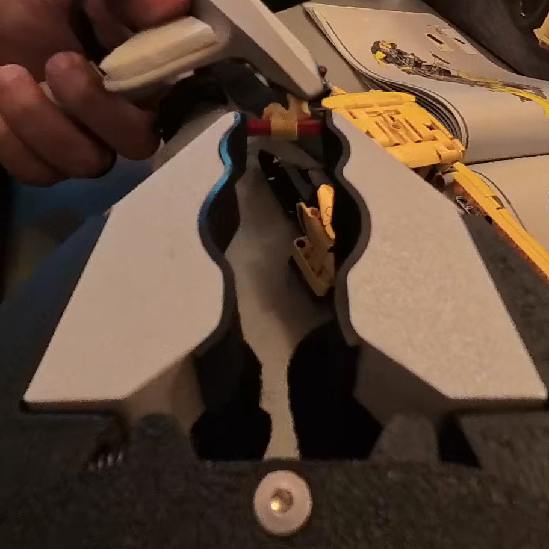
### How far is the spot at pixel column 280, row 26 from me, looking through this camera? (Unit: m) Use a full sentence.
The depth at the spot at pixel column 280, row 26 is 0.142 m.

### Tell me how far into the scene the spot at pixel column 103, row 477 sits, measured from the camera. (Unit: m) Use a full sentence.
Along the camera's viewing axis, the spot at pixel column 103, row 477 is 0.058 m out.

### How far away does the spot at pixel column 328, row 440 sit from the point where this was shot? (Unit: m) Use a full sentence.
The camera is separated from the spot at pixel column 328, row 440 by 0.218 m.

